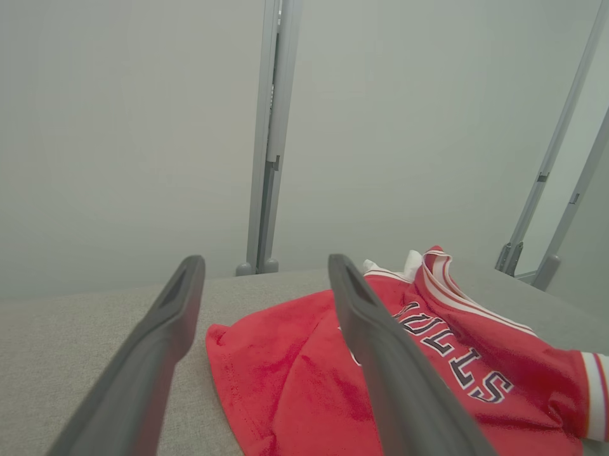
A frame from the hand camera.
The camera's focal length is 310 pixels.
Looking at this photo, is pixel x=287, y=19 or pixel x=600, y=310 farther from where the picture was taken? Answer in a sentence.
I'd go with pixel x=600, y=310.

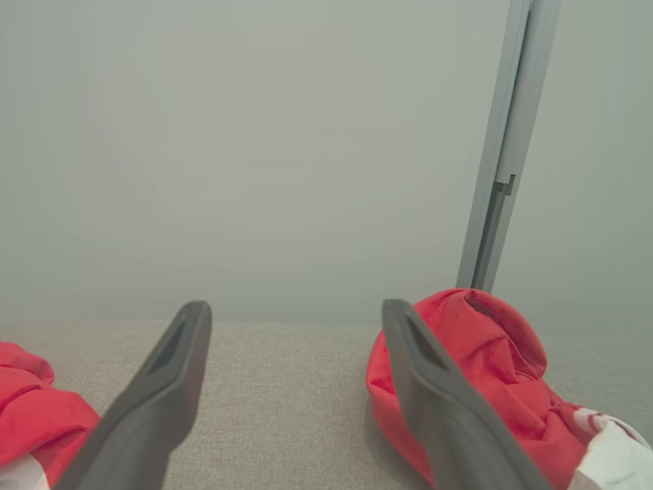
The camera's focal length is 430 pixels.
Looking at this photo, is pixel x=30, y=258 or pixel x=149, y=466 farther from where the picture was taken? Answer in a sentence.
I'd go with pixel x=30, y=258.

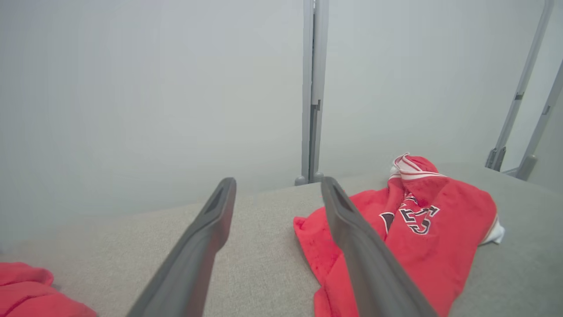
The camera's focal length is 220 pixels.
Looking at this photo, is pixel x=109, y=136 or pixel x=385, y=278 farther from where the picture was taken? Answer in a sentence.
I'd go with pixel x=109, y=136.

